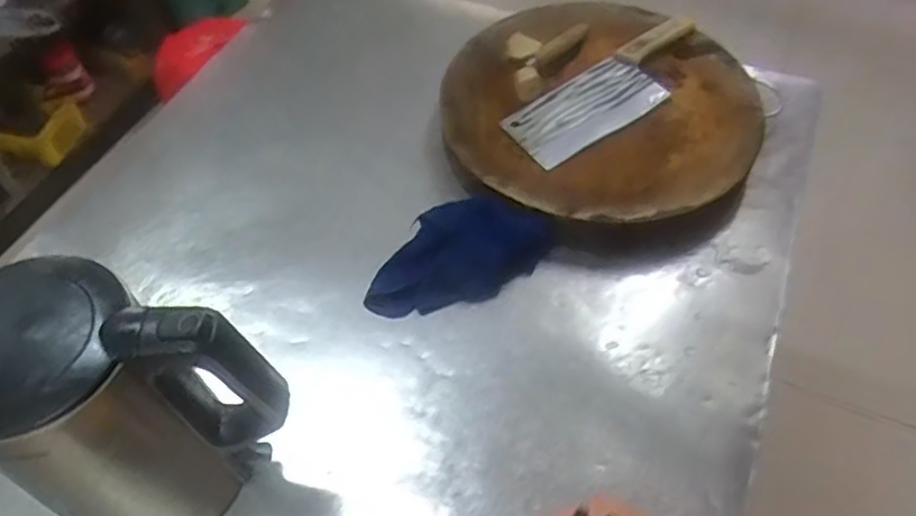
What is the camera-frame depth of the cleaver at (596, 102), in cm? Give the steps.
Edge pixels: (511, 138), (694, 26)
Physical size across the view ≈ 25.6 cm
Size in the image = √((694 - 511)² + (138 - 26)²) = 215 px
Focal length ≈ 690 px
Distance from the camera = focal length · physical size / size in the image = 690 · 25.6 / 215 = 82.2 cm
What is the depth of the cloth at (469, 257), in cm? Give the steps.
Edge pixels: (370, 284), (554, 240)
Physical size across the view ≈ 20.0 cm
Size in the image = √((554 - 370)² + (284 - 240)²) = 189 px
Distance from the camera = focal length · physical size / size in the image = 690 · 20.0 / 189 = 73.0 cm
